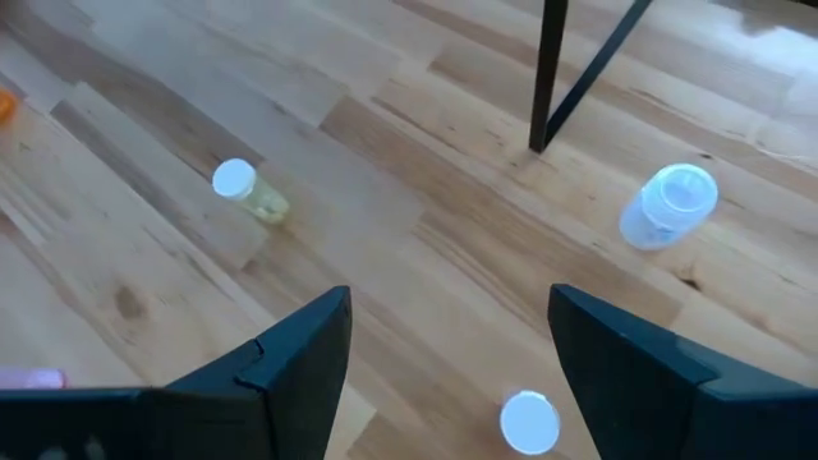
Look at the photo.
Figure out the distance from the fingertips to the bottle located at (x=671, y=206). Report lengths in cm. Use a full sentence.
The bottle located at (x=671, y=206) sits 15.9cm from the gripper's fingertips.
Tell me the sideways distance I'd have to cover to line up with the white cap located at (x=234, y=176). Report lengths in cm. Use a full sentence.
The sideways correction needed to align the end effector with the white cap located at (x=234, y=176) is 12.8cm left.
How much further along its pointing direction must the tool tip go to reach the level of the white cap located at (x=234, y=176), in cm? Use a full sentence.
Only counting the approach direction, the white cap located at (x=234, y=176) is forward of the fingertip plane by 16.2cm.
